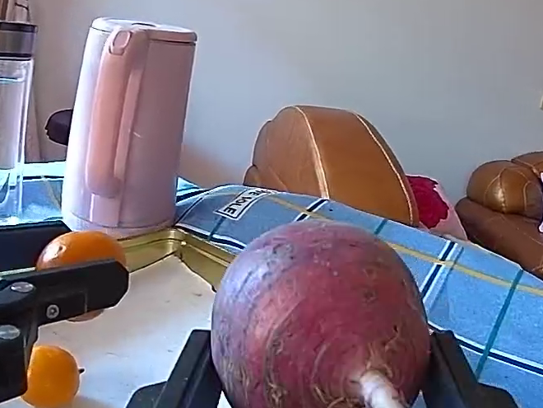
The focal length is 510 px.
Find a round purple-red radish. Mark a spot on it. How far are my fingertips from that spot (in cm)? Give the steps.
Where the fingertips would meet: pixel (322, 351), depth ≈ 12.9 cm
Round purple-red radish: pixel (319, 319), depth ≈ 9.2 cm
Ahead = object depth - fingertip depth = 9.2 - 12.9 = -3.7 cm
Right of the fingertips ≈ -0.1 cm
Down from the fingertips ≈ -1.7 cm
Total distance = √(ahead² + right² + down²) = √((-3.7)² + (-0.1)² + (-1.7)²) = 4.1 cm
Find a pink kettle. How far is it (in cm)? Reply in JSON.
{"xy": [127, 122], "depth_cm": 45.9}
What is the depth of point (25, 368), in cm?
11.5
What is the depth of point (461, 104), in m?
2.693
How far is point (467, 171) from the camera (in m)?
2.801
